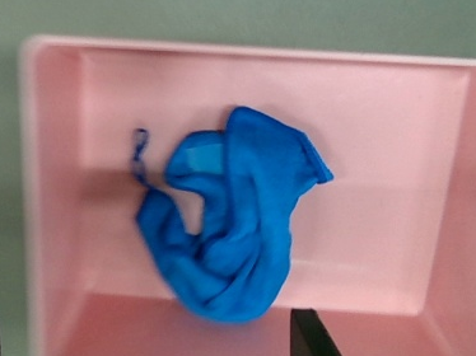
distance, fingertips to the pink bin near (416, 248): 32.8 cm.
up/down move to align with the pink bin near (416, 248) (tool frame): Down 6.1 cm.
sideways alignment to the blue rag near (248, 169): Right 6.6 cm.
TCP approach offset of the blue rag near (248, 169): 20.5 cm.
